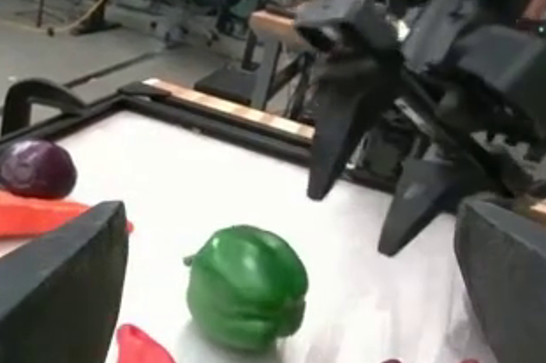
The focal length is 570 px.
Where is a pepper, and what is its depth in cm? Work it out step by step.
Pixel: (247, 284)
Edge pixels: (246, 224), (246, 351)
Apparent size = 351 − 224 = 127 px
True size ≈ 8.5 cm
Depth = focal length × true size / apparent size = 570 × 8.5 / 127 = 38.1 cm
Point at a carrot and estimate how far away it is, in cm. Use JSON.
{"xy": [14, 214], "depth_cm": 44.8}
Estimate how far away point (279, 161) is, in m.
0.753
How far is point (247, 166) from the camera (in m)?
0.709
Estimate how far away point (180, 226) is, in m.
0.538
